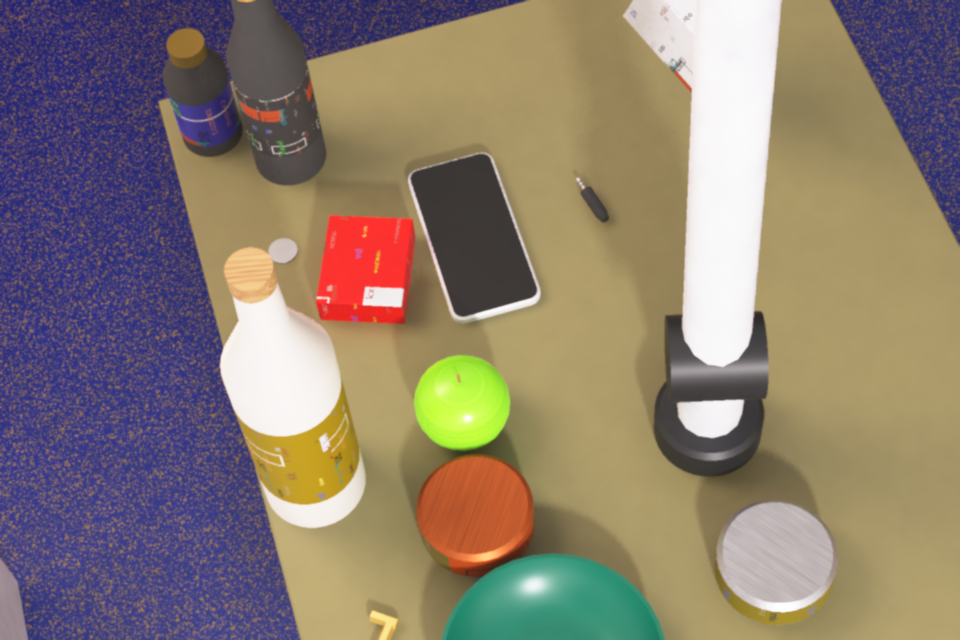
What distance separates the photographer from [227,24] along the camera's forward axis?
2.68m

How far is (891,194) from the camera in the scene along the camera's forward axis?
1471 millimetres

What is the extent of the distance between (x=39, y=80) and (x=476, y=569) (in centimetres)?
157.4

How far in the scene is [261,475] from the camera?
130.7 cm

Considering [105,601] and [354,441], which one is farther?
[105,601]

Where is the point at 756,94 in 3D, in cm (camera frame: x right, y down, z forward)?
(15.9, -13.0, 105.2)

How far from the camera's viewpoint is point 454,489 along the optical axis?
4.338 ft

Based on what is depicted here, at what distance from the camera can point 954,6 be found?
262.1 centimetres

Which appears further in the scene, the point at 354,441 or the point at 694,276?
the point at 354,441

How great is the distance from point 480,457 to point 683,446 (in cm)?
14.8

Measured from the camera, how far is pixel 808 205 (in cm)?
147.0

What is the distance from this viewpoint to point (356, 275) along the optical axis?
1.43 metres

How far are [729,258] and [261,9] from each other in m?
0.41

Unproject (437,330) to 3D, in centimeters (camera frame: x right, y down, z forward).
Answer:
(-3.3, 0.8, 143.1)

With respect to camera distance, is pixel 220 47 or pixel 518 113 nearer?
pixel 518 113

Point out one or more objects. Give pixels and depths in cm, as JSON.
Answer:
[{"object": "can", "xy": [776, 562], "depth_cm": 127.9}]

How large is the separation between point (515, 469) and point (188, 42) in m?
0.43

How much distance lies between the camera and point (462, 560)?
129.8 centimetres
